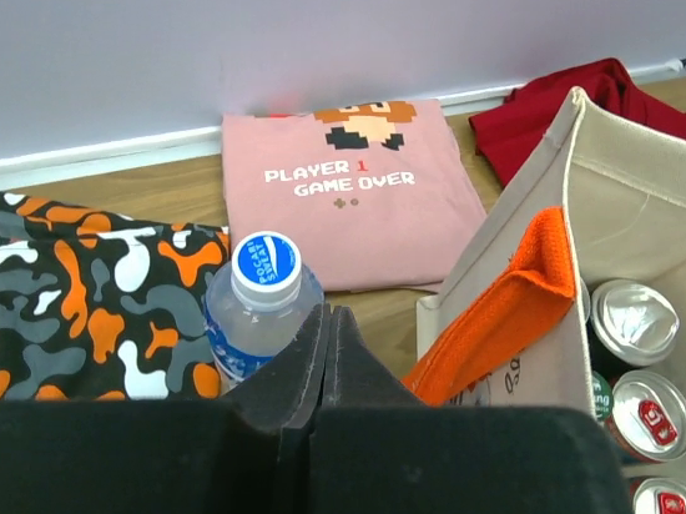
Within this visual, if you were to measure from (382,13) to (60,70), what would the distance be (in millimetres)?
277

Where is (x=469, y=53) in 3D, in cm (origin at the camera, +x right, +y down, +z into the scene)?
(13.8, -22.2, 52.7)

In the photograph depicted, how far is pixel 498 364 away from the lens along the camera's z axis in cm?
23.1

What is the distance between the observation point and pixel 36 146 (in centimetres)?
45.5

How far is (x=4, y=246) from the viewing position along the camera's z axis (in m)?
0.381

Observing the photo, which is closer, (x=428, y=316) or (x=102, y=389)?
(x=102, y=389)

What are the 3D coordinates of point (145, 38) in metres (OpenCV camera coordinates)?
(-0.158, -0.175, 0.392)

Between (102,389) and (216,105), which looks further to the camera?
(216,105)

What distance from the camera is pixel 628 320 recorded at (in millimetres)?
289

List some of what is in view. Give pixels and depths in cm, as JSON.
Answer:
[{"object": "bottle", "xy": [263, 288], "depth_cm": 20.4}, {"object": "bag", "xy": [651, 201], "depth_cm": 23.0}]

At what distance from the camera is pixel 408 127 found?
1.683ft

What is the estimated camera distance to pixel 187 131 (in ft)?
1.632

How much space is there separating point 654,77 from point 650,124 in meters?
0.189

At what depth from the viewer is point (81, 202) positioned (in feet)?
1.452

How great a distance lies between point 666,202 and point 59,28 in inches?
16.27

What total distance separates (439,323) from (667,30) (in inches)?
20.53

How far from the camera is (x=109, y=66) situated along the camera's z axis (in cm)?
40.5
